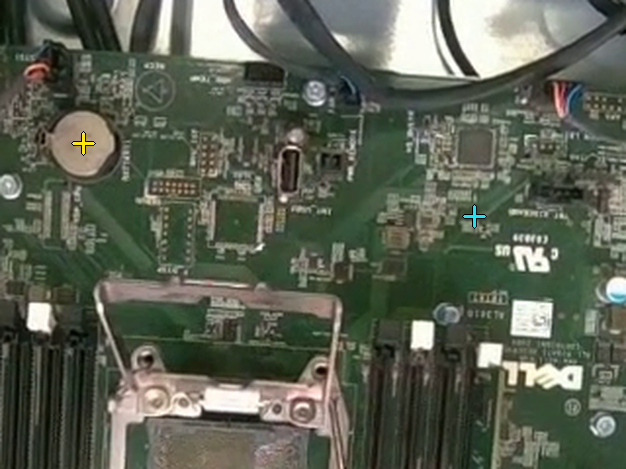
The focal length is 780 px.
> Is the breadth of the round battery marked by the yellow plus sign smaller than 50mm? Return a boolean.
True
